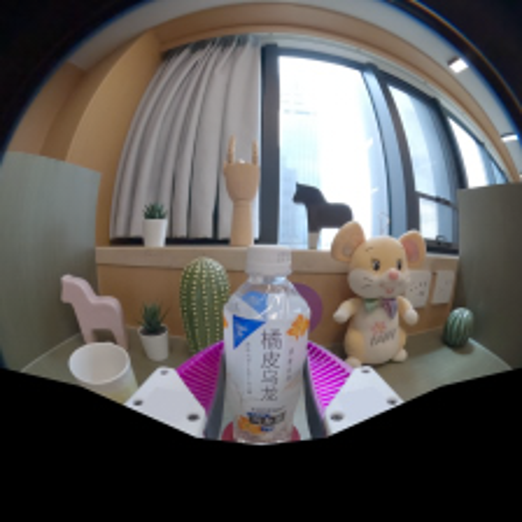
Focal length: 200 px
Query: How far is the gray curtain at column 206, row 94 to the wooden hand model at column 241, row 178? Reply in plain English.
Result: roughly 22.6 inches
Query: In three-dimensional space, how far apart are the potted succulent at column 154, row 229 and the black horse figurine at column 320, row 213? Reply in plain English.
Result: Roughly 14.3 inches in a straight line.
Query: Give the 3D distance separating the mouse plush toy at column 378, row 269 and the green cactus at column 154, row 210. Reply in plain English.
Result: I get 17.7 inches.
